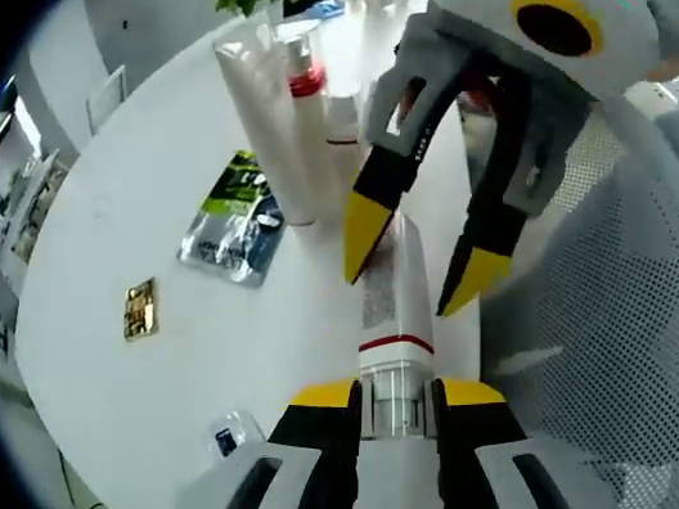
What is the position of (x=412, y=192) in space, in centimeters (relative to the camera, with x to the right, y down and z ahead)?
(7.0, -6.2, 25.5)

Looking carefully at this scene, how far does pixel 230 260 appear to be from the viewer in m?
0.25

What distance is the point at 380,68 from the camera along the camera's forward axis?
395 millimetres

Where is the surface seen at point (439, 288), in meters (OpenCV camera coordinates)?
(0.080, 0.028, 0.208)

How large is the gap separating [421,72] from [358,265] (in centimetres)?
9.5

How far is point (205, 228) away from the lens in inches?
10.67

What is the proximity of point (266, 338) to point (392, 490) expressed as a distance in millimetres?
156

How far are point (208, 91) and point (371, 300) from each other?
587 millimetres

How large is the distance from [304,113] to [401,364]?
0.529ft

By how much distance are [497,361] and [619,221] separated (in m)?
0.15

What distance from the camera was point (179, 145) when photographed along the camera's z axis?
372 mm

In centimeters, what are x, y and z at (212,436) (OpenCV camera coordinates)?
(-11.7, 15.0, 17.6)

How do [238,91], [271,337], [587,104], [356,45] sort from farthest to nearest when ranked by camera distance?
[356,45]
[271,337]
[238,91]
[587,104]

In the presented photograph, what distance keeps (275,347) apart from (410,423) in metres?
0.14

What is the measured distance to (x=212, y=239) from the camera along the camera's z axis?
262 millimetres

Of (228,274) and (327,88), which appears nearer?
(327,88)

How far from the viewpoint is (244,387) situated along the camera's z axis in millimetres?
194

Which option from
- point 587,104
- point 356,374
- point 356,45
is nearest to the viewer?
point 587,104

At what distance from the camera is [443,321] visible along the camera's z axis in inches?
7.68

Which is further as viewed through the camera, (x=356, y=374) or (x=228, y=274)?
(x=228, y=274)

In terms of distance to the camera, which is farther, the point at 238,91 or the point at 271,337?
the point at 271,337

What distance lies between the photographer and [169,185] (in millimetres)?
326

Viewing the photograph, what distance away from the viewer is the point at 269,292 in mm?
229
